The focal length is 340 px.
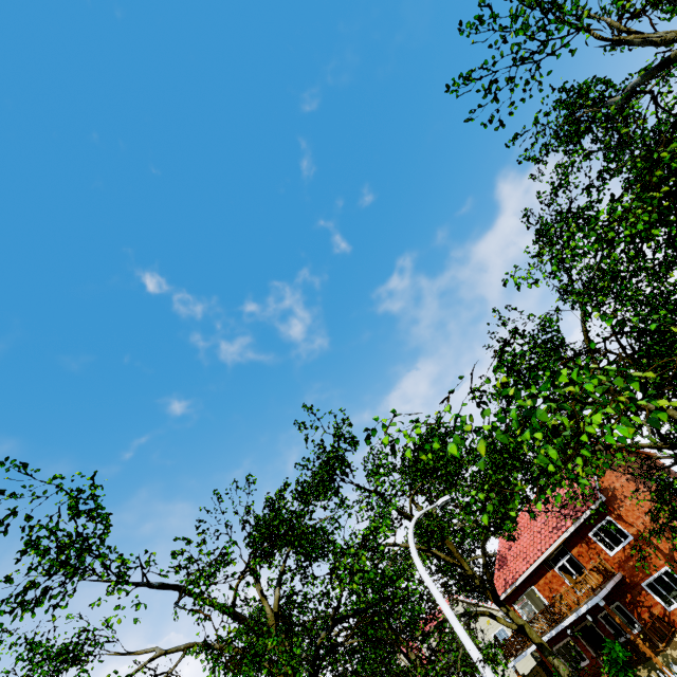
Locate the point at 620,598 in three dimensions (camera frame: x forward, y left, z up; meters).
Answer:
(19.98, -16.64, -15.33)

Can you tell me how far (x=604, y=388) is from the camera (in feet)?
13.4

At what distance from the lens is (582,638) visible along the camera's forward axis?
71.7 ft

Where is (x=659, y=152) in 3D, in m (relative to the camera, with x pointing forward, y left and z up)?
(6.84, -6.48, 3.75)

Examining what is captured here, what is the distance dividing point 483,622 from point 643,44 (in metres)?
42.8

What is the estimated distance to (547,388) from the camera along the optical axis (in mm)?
2996

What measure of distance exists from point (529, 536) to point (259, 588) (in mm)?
21885

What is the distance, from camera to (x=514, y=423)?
3.38 m

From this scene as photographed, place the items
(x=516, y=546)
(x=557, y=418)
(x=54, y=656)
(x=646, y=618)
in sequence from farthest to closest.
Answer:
1. (x=516, y=546)
2. (x=646, y=618)
3. (x=54, y=656)
4. (x=557, y=418)

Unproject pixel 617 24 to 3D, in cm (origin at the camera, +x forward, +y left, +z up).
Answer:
(714, -588, 662)

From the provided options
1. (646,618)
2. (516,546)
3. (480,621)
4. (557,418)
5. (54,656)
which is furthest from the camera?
(480,621)

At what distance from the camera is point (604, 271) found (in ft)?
61.4

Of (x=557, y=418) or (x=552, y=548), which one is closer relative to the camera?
(x=557, y=418)

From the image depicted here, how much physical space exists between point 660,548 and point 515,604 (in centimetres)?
1205

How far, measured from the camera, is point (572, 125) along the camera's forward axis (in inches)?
473

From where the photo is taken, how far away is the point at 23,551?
8.40 m

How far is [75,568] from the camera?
8.86 m

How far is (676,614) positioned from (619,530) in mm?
4239

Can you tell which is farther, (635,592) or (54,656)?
(635,592)

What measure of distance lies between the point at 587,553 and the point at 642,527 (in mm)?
3736

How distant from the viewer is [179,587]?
11359 millimetres

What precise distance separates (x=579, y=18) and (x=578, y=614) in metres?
26.7

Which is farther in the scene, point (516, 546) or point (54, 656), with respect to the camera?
point (516, 546)
